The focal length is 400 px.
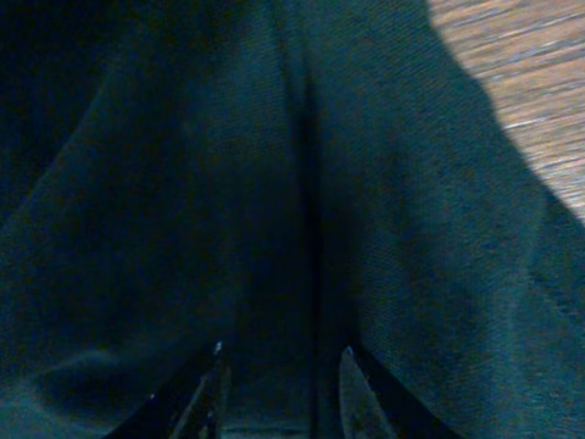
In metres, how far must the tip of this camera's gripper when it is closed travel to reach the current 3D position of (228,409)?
0.03

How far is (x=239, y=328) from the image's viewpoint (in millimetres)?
105

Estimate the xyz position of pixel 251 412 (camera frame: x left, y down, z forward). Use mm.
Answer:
(11, 52, 105)

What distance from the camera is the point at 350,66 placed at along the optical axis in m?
0.10

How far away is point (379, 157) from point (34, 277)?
10.0 centimetres

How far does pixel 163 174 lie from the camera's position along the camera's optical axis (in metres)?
0.10

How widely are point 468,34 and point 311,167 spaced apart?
5.0cm

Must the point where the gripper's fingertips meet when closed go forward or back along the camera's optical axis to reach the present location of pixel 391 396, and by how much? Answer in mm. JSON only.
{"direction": "back", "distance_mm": 29}

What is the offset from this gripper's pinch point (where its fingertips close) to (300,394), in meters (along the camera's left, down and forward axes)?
(-0.005, 0.011, 0.008)

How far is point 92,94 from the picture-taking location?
0.352 feet

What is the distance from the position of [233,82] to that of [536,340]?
98 mm

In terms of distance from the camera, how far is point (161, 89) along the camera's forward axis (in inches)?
4.05

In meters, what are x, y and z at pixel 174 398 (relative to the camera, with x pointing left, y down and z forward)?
(0.020, 0.030, 0.065)

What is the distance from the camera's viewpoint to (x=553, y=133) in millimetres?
94

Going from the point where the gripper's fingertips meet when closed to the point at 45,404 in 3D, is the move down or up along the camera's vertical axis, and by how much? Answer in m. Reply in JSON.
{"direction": "down", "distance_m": 0.020}

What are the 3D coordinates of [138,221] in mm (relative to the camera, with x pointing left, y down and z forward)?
(42, 0, 107)

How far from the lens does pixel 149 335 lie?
0.11 m

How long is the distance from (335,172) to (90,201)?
0.220 feet

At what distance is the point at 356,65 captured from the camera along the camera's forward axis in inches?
3.74

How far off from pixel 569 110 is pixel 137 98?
0.11 m

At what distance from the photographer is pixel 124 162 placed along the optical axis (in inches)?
4.15

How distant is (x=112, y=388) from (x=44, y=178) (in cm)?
6.3
